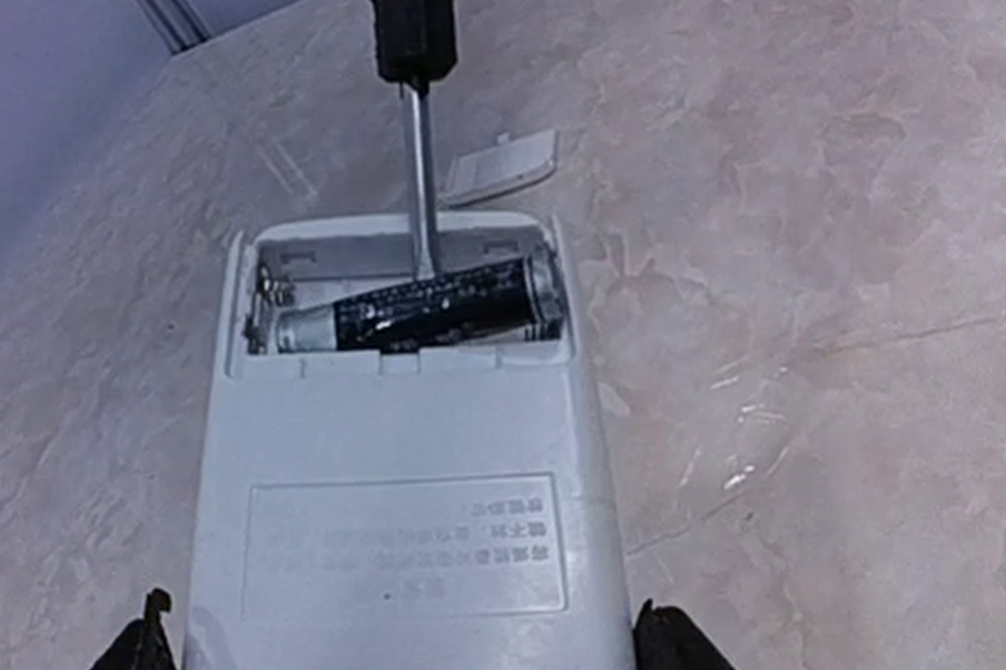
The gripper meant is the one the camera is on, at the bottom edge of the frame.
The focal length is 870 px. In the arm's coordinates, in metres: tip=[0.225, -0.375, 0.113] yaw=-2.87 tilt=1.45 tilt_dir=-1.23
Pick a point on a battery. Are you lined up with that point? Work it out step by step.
Battery: at (506, 295)
Where the gripper would land, going straight down: below the picture
Gap right in the picture ~ 0.021 m
Gap up in the picture ~ 0.049 m
Picture right, in the arm's axes = (cos(yaw), sin(yaw)) = (cos(-2.87), sin(-2.87)) = (-0.963, -0.268)
Picture up, in the arm's axes = (-sin(yaw), cos(yaw)) = (0.268, -0.963)
Move = gap right * picture right + gap up * picture up = 0.021 * (-0.963, -0.268) + 0.049 * (0.268, -0.963) = (-0.007, -0.053) m
New position = tip + move = (0.225, -0.375) + (-0.007, -0.053) = (0.218, -0.428) m
Length of the move = sqrt((-0.007)**2 + (-0.053)**2) = 0.053 m
Lined up (within 0.02 m)? 0.053 >= 0.02, so no
